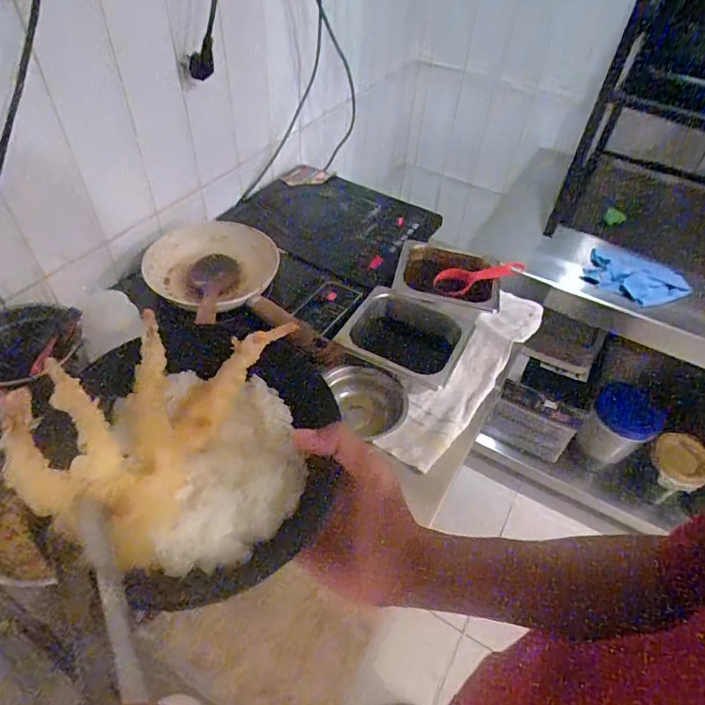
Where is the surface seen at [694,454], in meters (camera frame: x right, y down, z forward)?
(0.877, 0.262, 1.242)

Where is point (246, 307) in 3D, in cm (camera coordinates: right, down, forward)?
(-15.4, -6.5, 70.3)

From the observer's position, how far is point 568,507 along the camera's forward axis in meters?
1.43

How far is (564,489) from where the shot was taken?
4.561 ft

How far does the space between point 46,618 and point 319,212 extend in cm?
78.8

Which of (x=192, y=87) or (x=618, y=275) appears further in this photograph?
(x=618, y=275)

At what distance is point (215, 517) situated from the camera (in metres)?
0.31

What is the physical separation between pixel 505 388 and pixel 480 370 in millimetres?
534

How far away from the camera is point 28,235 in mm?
613

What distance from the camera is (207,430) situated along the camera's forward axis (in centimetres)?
33.2

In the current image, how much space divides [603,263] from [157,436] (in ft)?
3.06

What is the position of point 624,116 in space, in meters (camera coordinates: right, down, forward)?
(0.562, -0.486, 1.002)

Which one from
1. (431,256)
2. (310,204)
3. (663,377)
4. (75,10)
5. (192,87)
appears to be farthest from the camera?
(663,377)

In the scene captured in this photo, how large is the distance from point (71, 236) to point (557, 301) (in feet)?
2.75

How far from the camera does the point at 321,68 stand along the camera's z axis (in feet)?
3.03

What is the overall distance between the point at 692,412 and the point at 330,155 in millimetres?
1146

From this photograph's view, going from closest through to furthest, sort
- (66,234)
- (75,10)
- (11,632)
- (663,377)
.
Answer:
(11,632)
(75,10)
(66,234)
(663,377)

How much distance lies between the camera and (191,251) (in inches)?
31.16

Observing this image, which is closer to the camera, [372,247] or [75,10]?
[75,10]

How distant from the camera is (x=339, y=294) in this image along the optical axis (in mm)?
791

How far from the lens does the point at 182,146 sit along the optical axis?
79.0cm

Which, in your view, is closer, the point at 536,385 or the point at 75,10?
the point at 75,10

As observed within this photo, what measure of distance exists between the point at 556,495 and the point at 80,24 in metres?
1.49
